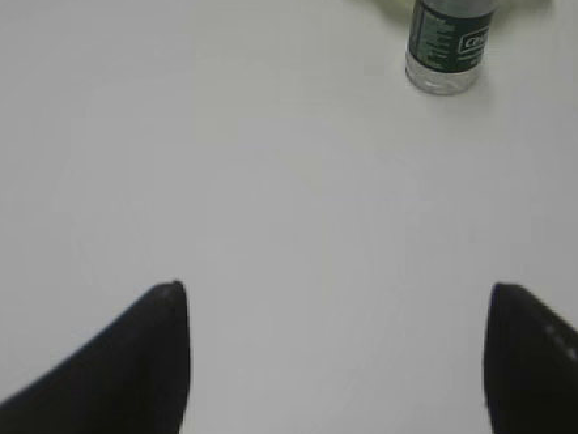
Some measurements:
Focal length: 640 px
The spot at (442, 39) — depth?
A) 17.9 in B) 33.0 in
A) 17.9 in
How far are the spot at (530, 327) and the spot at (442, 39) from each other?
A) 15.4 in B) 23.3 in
A) 15.4 in
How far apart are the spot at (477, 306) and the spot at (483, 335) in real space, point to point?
0.7 in
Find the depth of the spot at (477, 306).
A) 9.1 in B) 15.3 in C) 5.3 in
B) 15.3 in
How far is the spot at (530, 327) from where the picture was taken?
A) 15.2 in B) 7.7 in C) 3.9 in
C) 3.9 in
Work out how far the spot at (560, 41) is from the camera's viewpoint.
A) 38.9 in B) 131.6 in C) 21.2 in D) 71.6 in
C) 21.2 in
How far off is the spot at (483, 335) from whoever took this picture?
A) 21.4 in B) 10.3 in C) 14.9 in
C) 14.9 in
